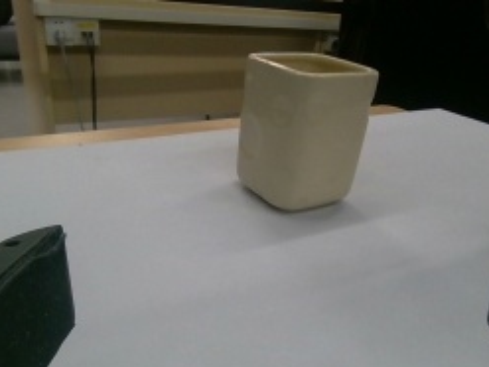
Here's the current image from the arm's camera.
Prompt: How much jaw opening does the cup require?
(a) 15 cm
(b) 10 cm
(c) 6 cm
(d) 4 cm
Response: (b) 10 cm

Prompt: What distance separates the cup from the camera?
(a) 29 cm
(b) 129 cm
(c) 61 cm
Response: (a) 29 cm

